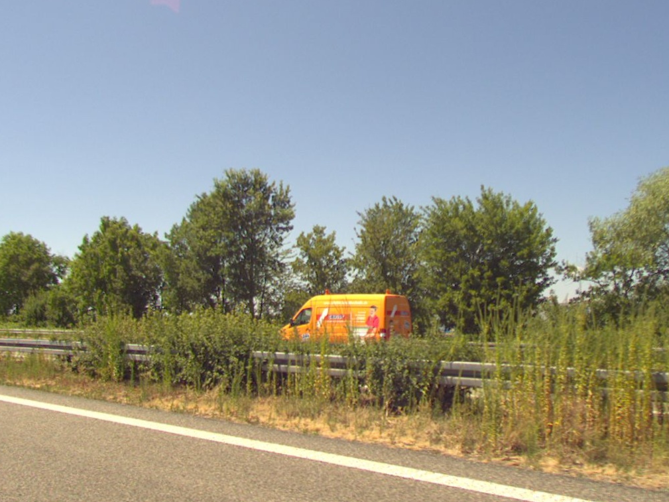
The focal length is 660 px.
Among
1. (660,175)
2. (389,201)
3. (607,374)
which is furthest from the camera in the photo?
(389,201)

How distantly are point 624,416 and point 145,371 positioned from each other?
893 centimetres

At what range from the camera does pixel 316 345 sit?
10183mm

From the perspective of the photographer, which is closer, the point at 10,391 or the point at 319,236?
the point at 10,391

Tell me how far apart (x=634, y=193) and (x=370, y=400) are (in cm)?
3045

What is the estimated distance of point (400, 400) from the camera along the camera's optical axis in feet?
29.1

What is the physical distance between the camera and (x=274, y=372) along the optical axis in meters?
10.4

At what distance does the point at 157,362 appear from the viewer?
12037 millimetres

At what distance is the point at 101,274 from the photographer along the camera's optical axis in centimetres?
5399

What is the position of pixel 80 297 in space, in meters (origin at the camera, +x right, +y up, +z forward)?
(-21.77, -3.85, 55.85)

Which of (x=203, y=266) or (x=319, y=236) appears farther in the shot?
(x=203, y=266)

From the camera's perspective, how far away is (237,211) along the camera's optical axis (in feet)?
143

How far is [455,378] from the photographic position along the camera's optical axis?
838 centimetres

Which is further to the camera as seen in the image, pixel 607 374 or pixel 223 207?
pixel 223 207

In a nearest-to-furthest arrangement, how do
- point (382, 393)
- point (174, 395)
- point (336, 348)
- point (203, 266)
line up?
point (382, 393) < point (336, 348) < point (174, 395) < point (203, 266)

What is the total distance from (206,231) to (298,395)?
3553 centimetres

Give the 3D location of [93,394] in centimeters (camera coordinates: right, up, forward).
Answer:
(-429, -248, 1147)

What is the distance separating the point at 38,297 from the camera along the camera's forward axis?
6023cm

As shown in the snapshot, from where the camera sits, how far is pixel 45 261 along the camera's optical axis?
6771 centimetres

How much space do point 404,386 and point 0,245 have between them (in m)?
68.4

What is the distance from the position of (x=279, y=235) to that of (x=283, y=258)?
146 inches

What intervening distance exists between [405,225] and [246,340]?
29369 millimetres

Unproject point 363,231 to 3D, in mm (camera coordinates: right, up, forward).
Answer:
(1696, 1097, 40742)
